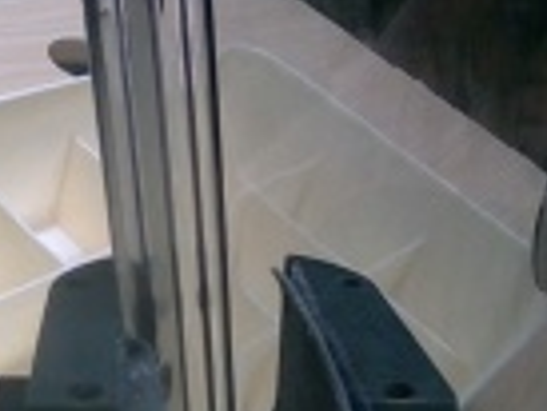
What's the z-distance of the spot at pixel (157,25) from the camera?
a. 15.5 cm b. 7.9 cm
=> b
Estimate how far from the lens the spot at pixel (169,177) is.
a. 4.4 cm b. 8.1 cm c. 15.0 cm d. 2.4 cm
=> b
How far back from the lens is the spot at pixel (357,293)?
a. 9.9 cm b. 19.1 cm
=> a
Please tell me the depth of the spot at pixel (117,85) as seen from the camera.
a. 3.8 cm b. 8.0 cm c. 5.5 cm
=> b
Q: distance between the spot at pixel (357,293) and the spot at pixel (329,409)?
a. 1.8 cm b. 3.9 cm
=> a
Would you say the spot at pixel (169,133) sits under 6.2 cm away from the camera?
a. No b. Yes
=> a
